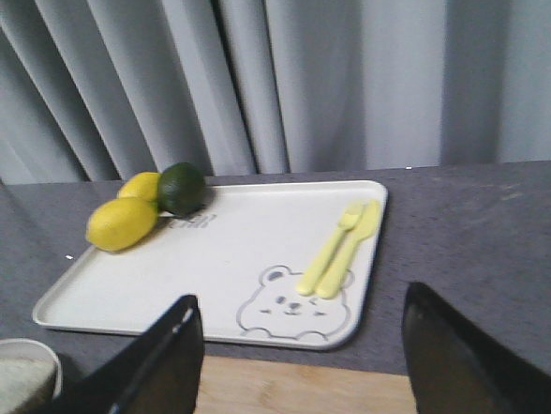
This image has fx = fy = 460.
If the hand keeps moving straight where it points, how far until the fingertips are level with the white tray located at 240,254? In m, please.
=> Still 0.395 metres.
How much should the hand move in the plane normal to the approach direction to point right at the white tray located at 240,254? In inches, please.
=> The gripper should go 2.9 inches left and 7.4 inches down.
